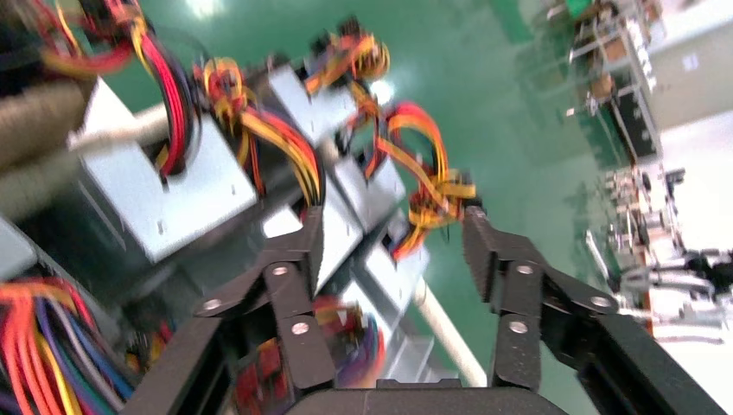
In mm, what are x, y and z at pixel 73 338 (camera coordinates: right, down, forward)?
(-101, 44, 128)

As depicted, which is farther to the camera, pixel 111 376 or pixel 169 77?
pixel 169 77

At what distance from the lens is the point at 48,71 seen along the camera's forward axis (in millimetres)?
207

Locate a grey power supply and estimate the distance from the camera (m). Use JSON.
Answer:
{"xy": [345, 215], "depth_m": 0.308}

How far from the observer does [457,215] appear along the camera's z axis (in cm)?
31.3

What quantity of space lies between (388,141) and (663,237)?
3.958 metres

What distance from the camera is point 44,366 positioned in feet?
0.400

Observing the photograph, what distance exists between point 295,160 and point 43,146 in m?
0.155

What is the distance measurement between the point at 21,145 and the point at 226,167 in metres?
0.112

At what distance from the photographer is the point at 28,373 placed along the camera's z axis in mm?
118

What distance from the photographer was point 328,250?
11.19 inches

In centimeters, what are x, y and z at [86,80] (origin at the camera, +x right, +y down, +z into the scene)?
(-17.0, -7.9, 22.4)

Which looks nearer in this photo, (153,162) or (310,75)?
(153,162)

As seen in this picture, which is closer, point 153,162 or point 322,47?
point 153,162

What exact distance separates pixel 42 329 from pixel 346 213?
0.683ft

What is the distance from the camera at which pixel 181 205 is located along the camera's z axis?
0.218 metres

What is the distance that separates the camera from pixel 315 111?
30.4 cm

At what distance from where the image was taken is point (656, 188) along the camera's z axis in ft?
11.836
